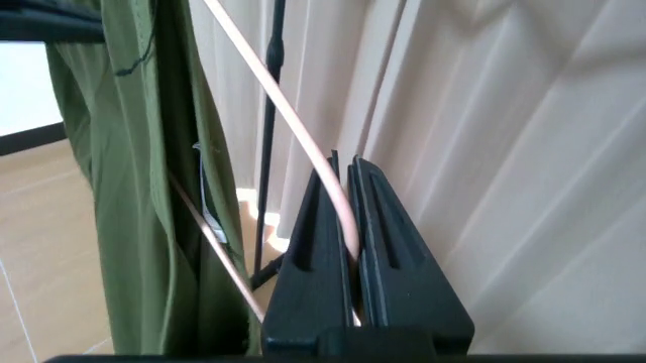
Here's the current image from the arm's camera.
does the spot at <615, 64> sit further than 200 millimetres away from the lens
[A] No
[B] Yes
B
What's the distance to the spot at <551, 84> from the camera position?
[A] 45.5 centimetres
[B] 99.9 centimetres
A
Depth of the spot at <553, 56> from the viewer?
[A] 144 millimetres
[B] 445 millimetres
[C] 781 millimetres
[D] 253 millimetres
B
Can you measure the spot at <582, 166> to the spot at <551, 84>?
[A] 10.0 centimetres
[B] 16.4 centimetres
B
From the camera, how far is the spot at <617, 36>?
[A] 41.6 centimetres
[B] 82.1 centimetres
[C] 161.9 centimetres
A
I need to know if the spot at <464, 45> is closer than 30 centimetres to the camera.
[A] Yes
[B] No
B
